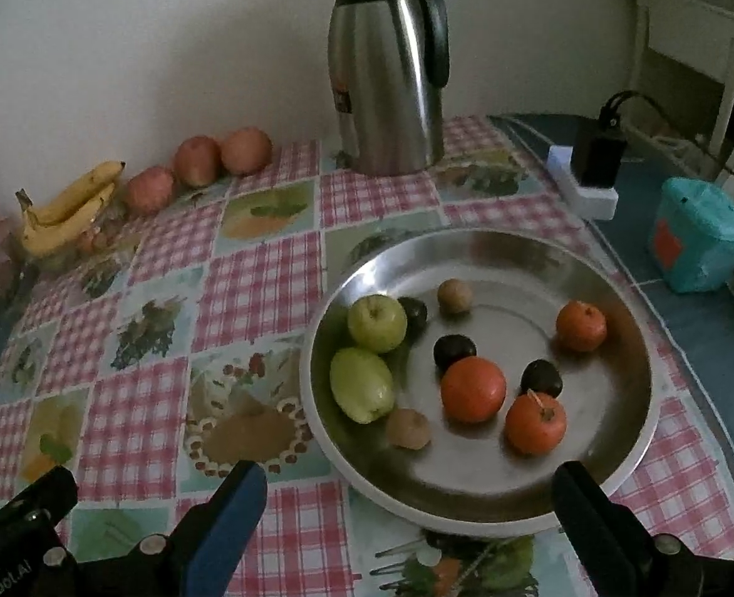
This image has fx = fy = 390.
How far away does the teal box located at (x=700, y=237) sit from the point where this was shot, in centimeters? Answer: It's about 22.0 centimeters away.
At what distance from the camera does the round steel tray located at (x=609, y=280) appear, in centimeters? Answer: 24.3 centimeters or so.
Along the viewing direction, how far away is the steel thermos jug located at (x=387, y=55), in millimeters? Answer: 348 millimeters, roughly.
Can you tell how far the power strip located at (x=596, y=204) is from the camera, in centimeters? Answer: It's roughly 33.2 centimeters from the lens.
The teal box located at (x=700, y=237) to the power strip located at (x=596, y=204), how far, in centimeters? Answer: Close to 12.5 centimeters.
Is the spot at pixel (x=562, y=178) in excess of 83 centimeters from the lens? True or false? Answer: False
